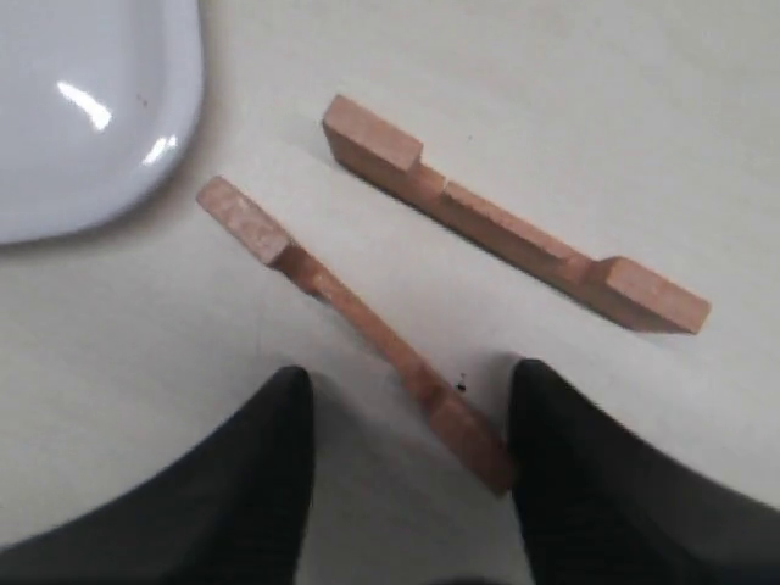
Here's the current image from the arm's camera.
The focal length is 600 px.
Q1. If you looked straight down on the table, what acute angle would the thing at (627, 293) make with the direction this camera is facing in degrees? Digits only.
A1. 57

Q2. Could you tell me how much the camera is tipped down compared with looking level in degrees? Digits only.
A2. 88

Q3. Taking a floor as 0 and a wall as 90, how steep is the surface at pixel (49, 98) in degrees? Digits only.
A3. 0

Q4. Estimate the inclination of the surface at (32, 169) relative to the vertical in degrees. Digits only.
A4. 68

